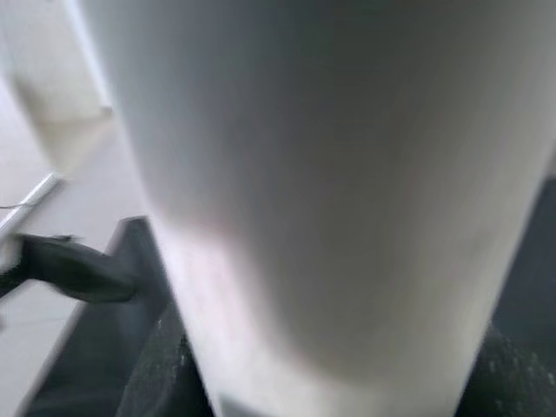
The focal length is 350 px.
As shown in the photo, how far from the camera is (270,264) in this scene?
4.9 centimetres

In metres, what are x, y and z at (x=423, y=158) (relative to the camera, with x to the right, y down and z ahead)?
(0.017, -0.005, 0.041)

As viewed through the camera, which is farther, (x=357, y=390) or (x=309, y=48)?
(x=357, y=390)

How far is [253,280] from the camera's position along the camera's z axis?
0.051 meters

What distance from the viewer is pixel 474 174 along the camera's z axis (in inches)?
1.75

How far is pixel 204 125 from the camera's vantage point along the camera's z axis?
0.042 meters

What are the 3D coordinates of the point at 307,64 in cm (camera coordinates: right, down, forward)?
(0.3, -1.4, 3.6)

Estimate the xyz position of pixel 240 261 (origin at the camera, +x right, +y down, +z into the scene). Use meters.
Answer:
(-0.006, 0.008, 0.050)

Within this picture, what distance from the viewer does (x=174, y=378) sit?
0.199 feet

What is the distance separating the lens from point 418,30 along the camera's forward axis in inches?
1.39

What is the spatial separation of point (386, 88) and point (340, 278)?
0.025 metres

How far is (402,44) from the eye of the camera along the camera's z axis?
0.117 feet

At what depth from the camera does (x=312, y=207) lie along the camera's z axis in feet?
0.143

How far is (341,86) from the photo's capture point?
0.037 metres

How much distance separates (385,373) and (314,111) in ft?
0.150

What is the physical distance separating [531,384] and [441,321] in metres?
0.020

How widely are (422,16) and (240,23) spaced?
0.018 m

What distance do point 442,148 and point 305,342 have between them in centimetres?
3.5

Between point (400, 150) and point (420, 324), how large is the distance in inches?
1.16

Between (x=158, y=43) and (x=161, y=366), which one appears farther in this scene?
(x=161, y=366)
